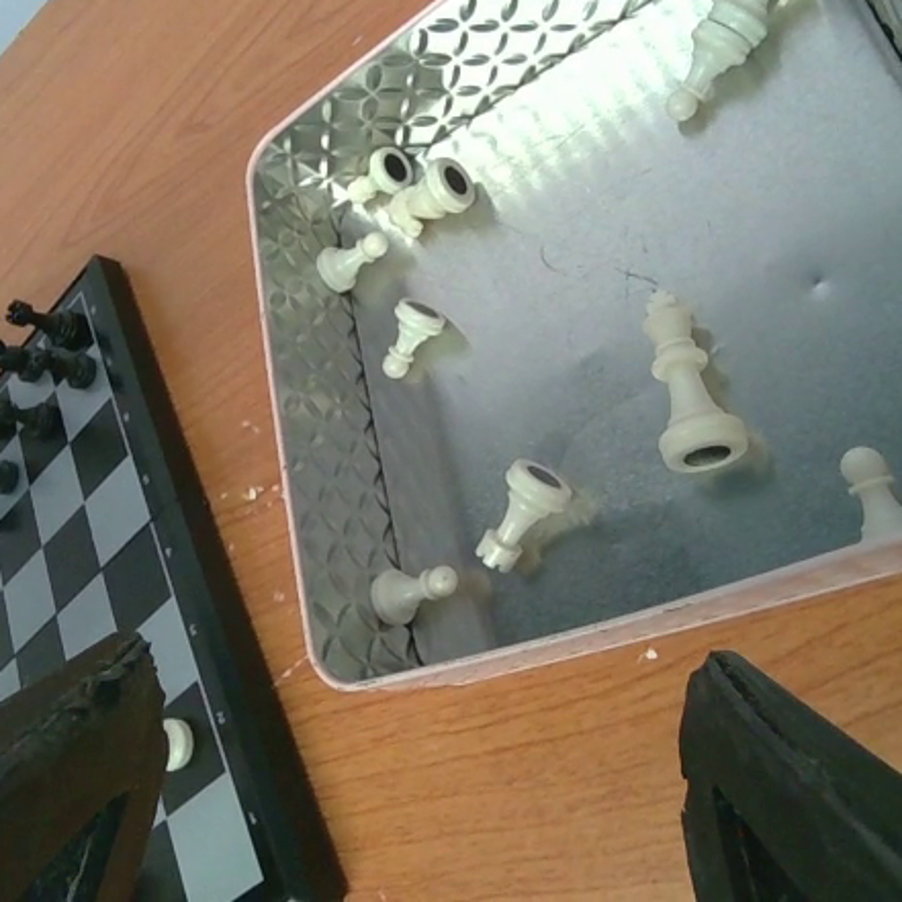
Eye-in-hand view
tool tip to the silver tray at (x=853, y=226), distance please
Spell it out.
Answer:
Six inches
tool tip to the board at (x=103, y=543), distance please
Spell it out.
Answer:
Ten inches
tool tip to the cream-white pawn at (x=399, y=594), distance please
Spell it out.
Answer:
Five inches
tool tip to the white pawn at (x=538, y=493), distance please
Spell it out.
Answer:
Four inches
